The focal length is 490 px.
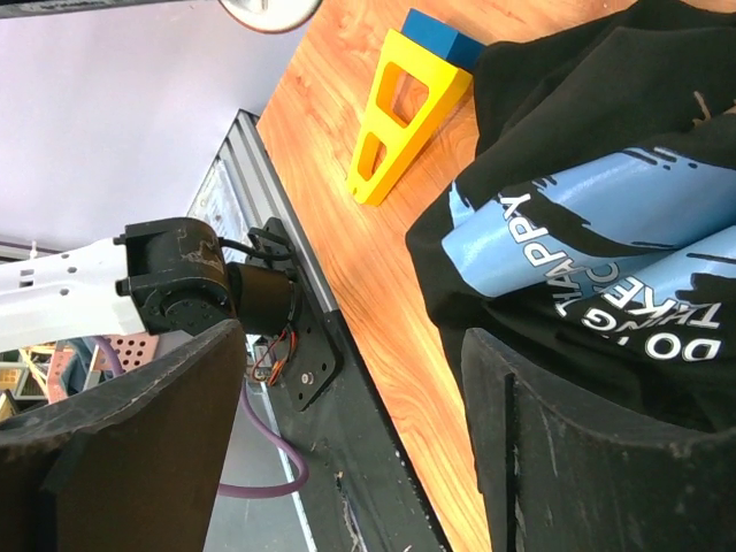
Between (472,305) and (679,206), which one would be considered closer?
(679,206)

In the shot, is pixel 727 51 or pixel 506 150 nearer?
pixel 727 51

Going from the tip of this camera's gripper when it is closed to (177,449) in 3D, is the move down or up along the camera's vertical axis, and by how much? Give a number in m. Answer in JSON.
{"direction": "down", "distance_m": 0.018}

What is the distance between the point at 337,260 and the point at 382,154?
3.88 inches

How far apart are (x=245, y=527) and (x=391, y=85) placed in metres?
0.426

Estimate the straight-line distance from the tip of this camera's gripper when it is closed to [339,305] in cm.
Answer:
27.3

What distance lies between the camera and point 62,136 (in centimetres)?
58.5

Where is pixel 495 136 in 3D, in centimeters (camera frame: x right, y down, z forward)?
(7.9, -8.7, 30.7)

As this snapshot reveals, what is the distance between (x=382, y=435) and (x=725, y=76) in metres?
0.291

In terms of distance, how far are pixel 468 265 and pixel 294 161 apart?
1.190ft

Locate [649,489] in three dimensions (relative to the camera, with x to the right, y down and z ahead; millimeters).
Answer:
(28, 21, 49)

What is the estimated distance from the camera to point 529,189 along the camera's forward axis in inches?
7.02

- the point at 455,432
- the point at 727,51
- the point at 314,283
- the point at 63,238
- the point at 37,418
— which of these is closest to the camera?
the point at 37,418

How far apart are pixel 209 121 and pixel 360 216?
335mm

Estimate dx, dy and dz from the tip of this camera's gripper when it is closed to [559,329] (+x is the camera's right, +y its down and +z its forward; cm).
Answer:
(8.3, 0.5, 5.1)

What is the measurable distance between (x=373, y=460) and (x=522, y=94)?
0.876ft

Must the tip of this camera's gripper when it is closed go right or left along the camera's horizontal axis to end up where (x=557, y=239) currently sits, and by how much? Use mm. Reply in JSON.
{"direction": "right", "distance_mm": 71}

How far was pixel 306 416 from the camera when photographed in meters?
0.427

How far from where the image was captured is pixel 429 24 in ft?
1.119

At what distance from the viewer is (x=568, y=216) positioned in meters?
0.168

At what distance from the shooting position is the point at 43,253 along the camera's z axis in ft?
2.198

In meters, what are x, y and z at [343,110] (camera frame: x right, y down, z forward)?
(-0.023, -0.156, 0.466)

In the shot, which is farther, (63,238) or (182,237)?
(63,238)

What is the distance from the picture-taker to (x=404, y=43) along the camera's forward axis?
36.3 cm

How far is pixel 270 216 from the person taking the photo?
51.8cm

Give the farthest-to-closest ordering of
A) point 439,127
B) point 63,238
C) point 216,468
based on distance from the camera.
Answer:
point 63,238
point 439,127
point 216,468

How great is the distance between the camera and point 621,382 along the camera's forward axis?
20.0 cm
